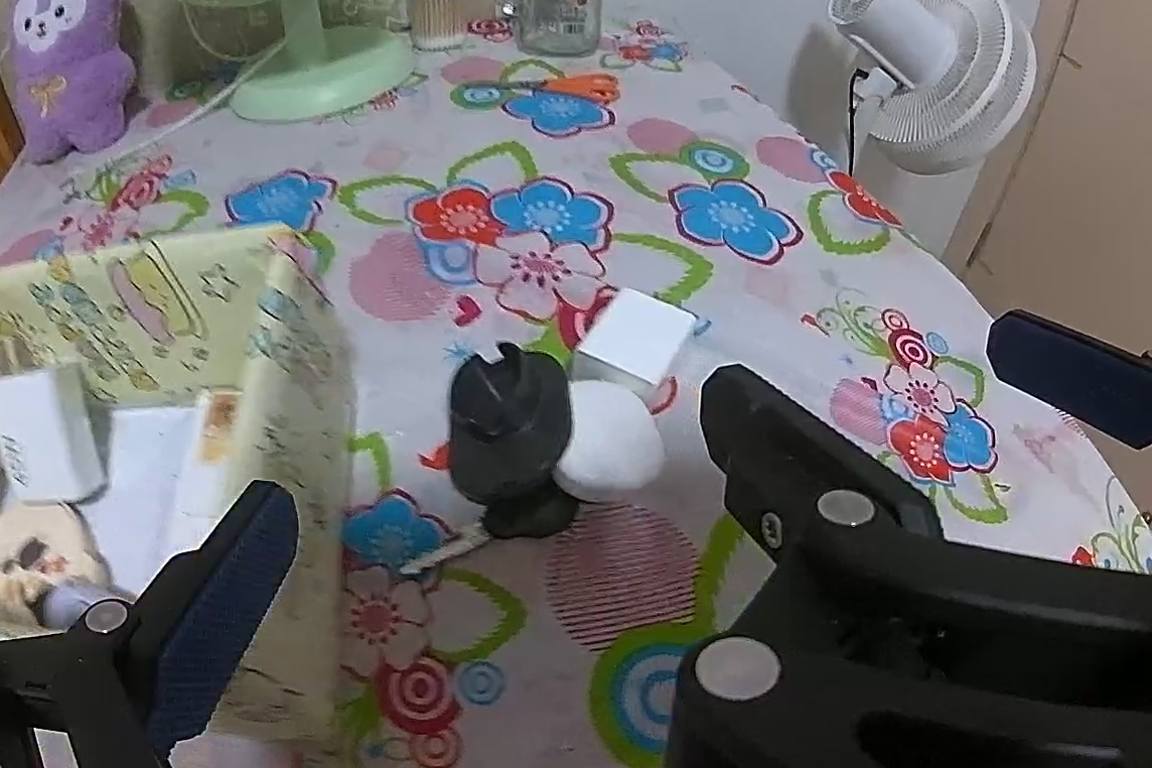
In the photo, is the white charger at column 47, row 434 right or left of the cotton swab tub at column 435, row 8? Answer: Left
Is the white ball at column 612, row 445 narrow enough to fit in the gripper, which opens to 7.8 centimetres? Reply YES or NO. Answer: YES
The white cube at column 636, row 350 is the destination. Which way should the white floor fan at column 945, row 62 be pushed: left or right? Answer: Left
Hey, the place where the white ball at column 612, row 445 is: how would the purple plush at column 66, row 41 have to move to get there, in the camera's left/right, up/down and forward/back? Answer in cm. Answer: Right by 44.1 centimetres, down by 28.8 centimetres, back by 16.5 centimetres
Which way in the image, up or down, should the robot move the white floor fan at column 945, row 62 to put it at the yellow patterned box at column 298, row 415? Answer: Down
Which way along the image's horizontal axis does the white charger at column 47, row 434 need to go to meet the yellow patterned box at column 298, row 415? Reply with left or right. Answer: Right
The white cube at column 636, row 350 is fixed in place. Closer to the camera or farther from it: which way does the purple plush at column 66, row 41 have to go to reach it? Answer: Closer
Down or up in the picture: which way must the purple plush at column 66, row 41 go to end up at the white charger at column 47, row 434? Answer: Down
